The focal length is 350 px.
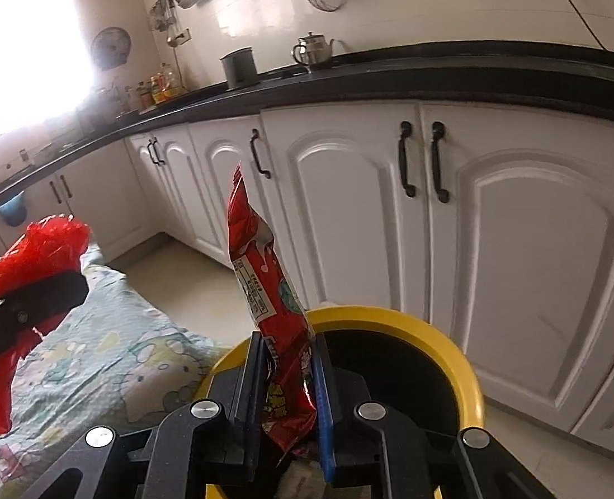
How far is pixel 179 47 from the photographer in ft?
5.849

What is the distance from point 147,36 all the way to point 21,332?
2.544 m

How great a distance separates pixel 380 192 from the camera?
0.606 metres

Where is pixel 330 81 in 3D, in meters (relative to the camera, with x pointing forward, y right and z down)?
(0.529, 0.042, -0.283)

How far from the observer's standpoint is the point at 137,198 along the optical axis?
1.698 metres

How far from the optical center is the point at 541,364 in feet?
1.611

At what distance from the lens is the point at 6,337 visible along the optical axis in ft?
0.308

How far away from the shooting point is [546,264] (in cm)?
42.1

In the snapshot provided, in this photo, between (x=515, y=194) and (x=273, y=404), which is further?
(x=515, y=194)

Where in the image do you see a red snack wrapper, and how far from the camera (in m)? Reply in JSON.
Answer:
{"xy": [262, 284], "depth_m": 0.120}

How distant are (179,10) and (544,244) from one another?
2142 mm

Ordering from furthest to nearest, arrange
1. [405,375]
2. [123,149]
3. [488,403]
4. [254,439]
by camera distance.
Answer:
[123,149] → [488,403] → [405,375] → [254,439]

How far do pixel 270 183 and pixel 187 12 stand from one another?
1520mm

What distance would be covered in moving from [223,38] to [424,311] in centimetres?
159.4

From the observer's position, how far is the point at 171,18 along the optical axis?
5.472 feet

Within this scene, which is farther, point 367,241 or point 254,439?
point 367,241

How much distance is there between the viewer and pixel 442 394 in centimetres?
29.7

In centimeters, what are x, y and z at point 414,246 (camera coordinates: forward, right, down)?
(60.7, 19.7, -0.6)
